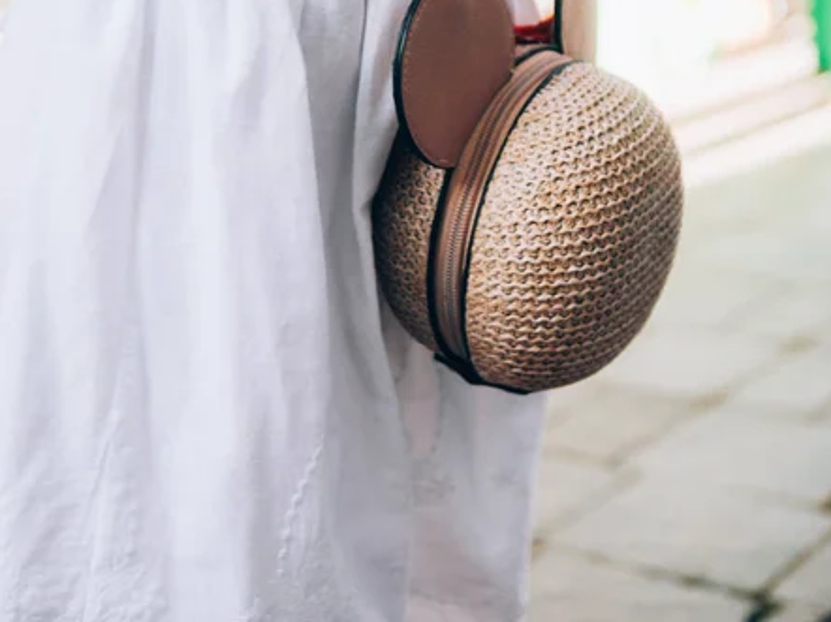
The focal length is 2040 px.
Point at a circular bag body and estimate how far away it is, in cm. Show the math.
Position in the image: (544, 235)
Edges: (435, 348), (657, 111)
Size in pixels = sqrt((657 - 435)**2 + (348 - 111)**2) = 325 px
Physical size ~ 16.2 cm
Distance = focal length * physical size / size in pixels = 2040 * 16.2 / 325 = 101.7 cm
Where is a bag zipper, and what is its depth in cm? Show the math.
Position in the image: (472, 194)
Edges: (442, 348), (529, 59)
Size in pixels = sqrt((529 - 442)**2 + (348 - 59)**2) = 302 px
Physical size ~ 15.0 cm
Distance = focal length * physical size / size in pixels = 2040 * 15.0 / 302 = 101.3 cm
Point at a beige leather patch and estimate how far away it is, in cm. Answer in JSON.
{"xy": [452, 61], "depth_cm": 100.9}
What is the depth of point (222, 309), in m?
0.965
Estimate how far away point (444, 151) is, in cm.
100.8
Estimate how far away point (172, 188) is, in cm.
98.0
